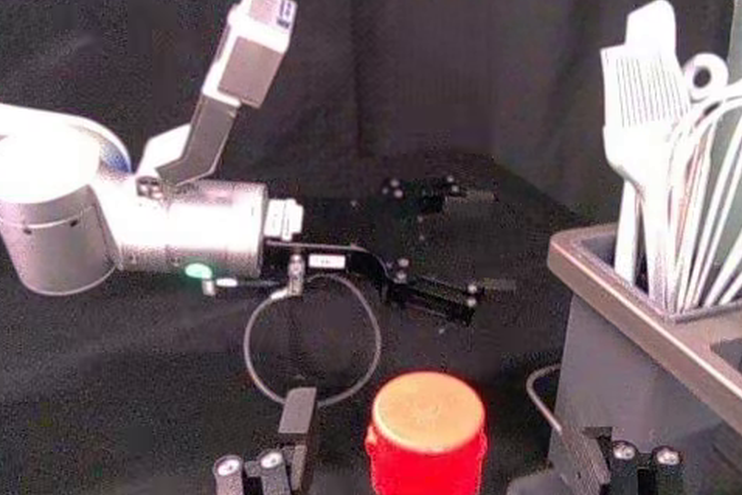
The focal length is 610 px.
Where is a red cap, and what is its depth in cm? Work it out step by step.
Location: (426, 441)
Endpoints: (367, 444), (486, 444)
Apparent span = 486 − 367 = 119 px
True span ≈ 3.0 cm
Distance = focal length × true span ÷ apparent span = 610 × 3.0 ÷ 119 = 15.4 cm
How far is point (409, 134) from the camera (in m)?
0.853
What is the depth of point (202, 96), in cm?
29.0
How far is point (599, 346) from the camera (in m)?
0.258
